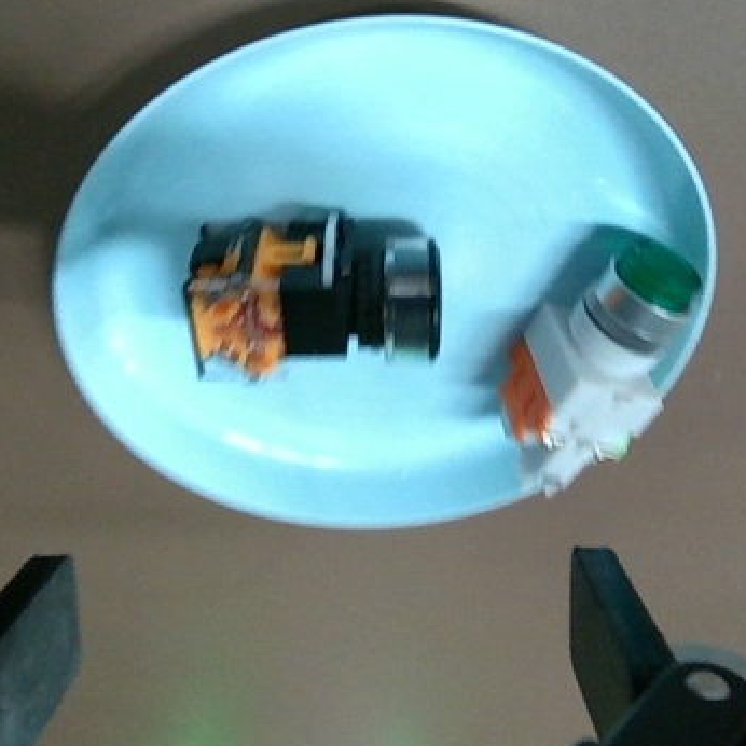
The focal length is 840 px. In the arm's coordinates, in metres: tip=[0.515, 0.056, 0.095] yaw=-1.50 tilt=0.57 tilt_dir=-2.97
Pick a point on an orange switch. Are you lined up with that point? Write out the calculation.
Orange switch: pixel (309, 296)
Where the gripper would land: (324, 326)
Gap right in the picture ≈ -0.003 m
Gap up in the picture ≈ 0.010 m
Picture right, in the arm's axes = (cos(yaw), sin(yaw)) = (cos(-1.50), sin(-1.50)) = (0.071, -0.997)
Picture up, in the arm's axes = (-sin(yaw), cos(yaw)) = (0.997, 0.071)
Move = gap right * picture right + gap up * picture up = -0.003 * (0.071, -0.997) + 0.010 * (0.997, 0.071) = (0.010, 0.004) m
Goal = tip + move = (0.515, 0.056) + (0.010, 0.004) = (0.525, 0.060) m
Distance to move = sqrt(0.010^2 + 0.004^2) = 0.011 m
Lined up (within 0.02 m)? 0.011 < 0.02, so yes
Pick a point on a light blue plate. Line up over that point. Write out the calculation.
Light blue plate: pixel (130, 371)
Where the gripper would land: (324, 326)
Gap right in the picture ≈ -0.061 m
Gap up in the picture ≈ -0.034 m
Picture right, in the arm's axes = (cos(yaw), sin(yaw)) = (cos(-1.50), sin(-1.50)) = (0.071, -0.997)
Picture up, in the arm's axes = (-sin(yaw), cos(yaw)) = (0.997, 0.071)
Move = gap right * picture right + gap up * picture up = -0.061 * (0.071, -0.997) + (-0.034) * (0.997, 0.071) = (-0.038, 0.058) m
Goal = tip + move = (0.515, 0.056) + (-0.038, 0.058) = (0.477, 0.114) m
Distance to move = sqrt((-0.038)^2 + 0.058^2) = 0.069 m
Lined up to begin with (within 0.02 m)? 0.069 >= 0.02, so no
